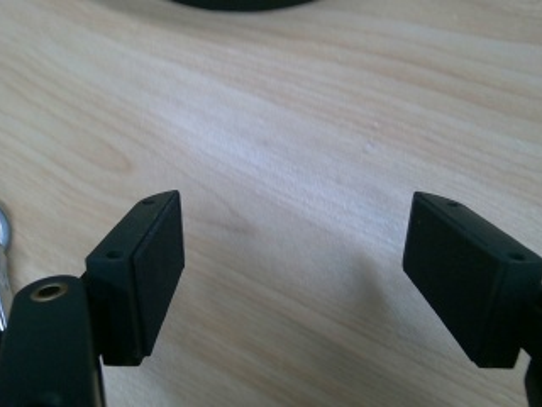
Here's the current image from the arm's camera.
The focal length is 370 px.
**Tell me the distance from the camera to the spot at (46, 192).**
126 mm

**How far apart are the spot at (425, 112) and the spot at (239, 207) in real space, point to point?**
80 mm

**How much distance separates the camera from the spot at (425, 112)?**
140 mm

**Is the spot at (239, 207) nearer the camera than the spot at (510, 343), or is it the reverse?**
The spot at (510, 343)

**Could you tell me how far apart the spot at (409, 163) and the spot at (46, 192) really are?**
129 mm

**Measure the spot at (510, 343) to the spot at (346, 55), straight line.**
118 mm

